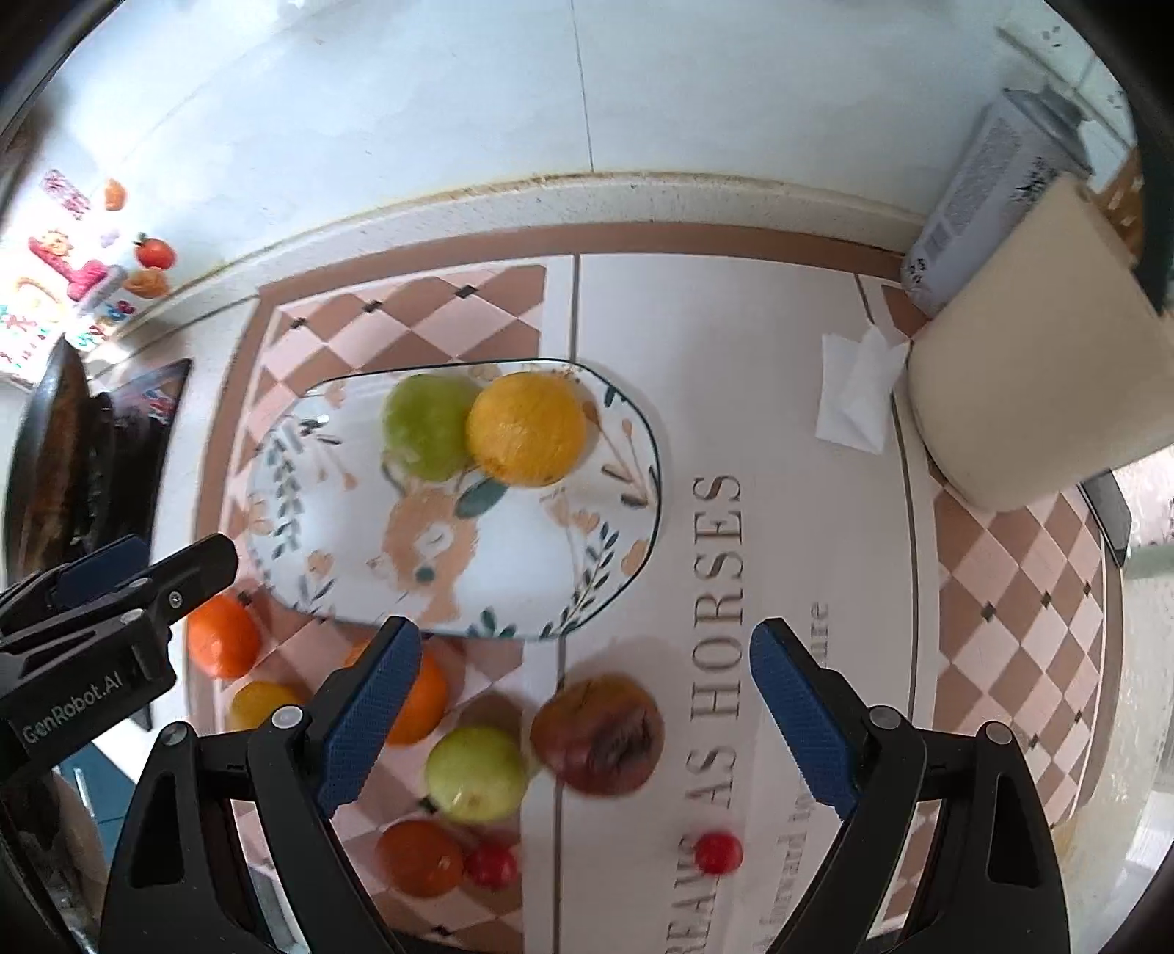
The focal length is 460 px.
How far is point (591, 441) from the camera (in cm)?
26.1
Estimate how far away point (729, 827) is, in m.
0.211
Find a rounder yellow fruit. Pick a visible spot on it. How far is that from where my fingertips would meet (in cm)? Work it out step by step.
Where the fingertips would meet: at (587, 624), depth ≈ 12.9 cm
Rounder yellow fruit: at (527, 425), depth ≈ 21.1 cm
Ahead = object depth - fingertip depth = 21.1 - 12.9 = 8.2 cm
Right of the fingertips ≈ -2.7 cm
Down from the fingertips ≈ -7.1 cm
Straight-line distance = √(ahead² + right² + down²) = √(8.2² + (-2.7)² + (-7.1)²) = 11.2 cm
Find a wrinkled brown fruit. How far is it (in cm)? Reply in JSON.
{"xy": [601, 733], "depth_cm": 18.1}
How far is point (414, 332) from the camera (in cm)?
30.7
